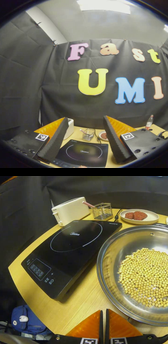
<question>If I'm looking through this camera, how far away is the black induction cooktop near column 71, row 246? A rough figure will do. Say it as you would aloud.</question>
<answer>thirty centimetres</answer>
<question>How distant is the black induction cooktop near column 71, row 246 from the blue bag near column 28, row 320? A rough figure will do. Say it as you would aloud.</question>
<answer>seventy centimetres</answer>
<question>Find the depth of the blue bag near column 28, row 320. A rough figure will do. Say it as you would aloud.</question>
<answer>fifty-three centimetres</answer>
<question>the depth at the spot at column 52, row 263? A rough figure will do. Say it as you would aloud.</question>
<answer>twenty-seven centimetres</answer>
<question>What is the distance between the camera and the white box near column 70, row 210? A rough figure will do. Say it as you would aloud.</question>
<answer>fifty centimetres</answer>
<question>What is the direct line distance between the spot at column 57, row 219 and the white box near column 70, row 210? A rough figure will do. Say it as you would aloud.</question>
<answer>ten centimetres</answer>
